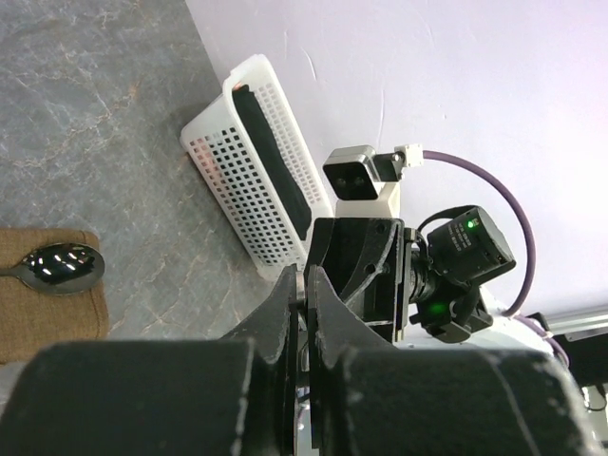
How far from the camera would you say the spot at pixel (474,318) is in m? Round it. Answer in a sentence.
Relative to the camera, the spot at pixel (474,318) sits at a depth of 0.38 m.

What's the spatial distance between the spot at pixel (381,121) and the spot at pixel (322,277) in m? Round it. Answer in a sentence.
From the spot at pixel (381,121) to the spot at pixel (322,277) it is 0.62 m.

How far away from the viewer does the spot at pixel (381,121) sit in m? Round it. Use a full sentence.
The camera's distance to the spot at pixel (381,121) comes out to 0.70 m.

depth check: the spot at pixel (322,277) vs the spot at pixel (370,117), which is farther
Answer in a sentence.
Of the spot at pixel (322,277) and the spot at pixel (370,117), the more remote from the camera is the spot at pixel (370,117).

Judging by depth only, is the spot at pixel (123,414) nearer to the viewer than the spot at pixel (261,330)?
yes

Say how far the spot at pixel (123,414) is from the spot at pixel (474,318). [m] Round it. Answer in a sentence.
Between the spot at pixel (123,414) and the spot at pixel (474,318), the distance is 0.41 m.

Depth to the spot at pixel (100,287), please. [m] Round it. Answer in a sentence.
The distance from the camera to the spot at pixel (100,287) is 0.29 m.

